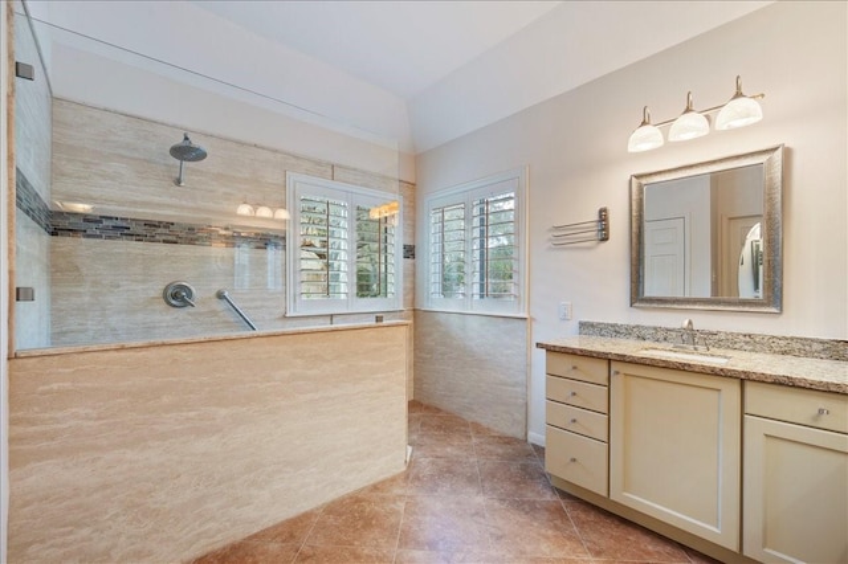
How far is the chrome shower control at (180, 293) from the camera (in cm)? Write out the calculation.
Endpoints: (162, 294), (194, 294)
Real span ≈ 21.2 cm
Span in the image = 194 - 162 = 32 px
Focal length ≈ 360 px
Depth = focal length * real span / span in the image = 360 * 21.2 / 32 = 238.5 cm
